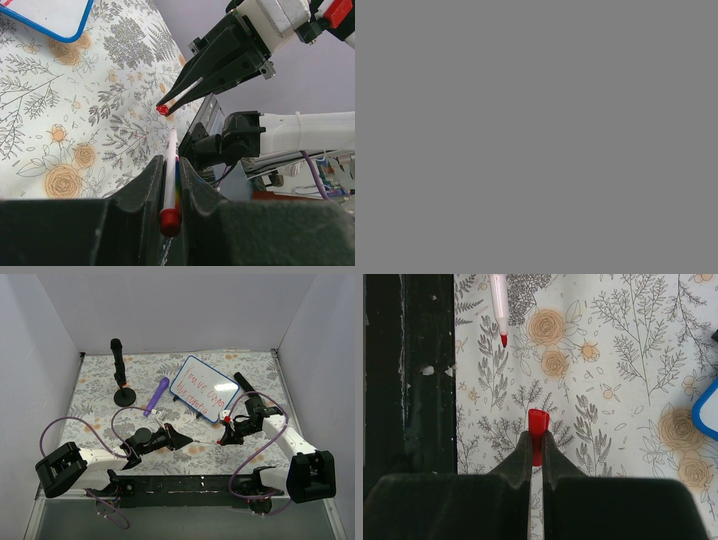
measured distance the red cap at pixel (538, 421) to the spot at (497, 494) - 4 in
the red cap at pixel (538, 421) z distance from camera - 5 in
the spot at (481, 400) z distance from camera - 10 in
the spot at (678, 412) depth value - 8 in
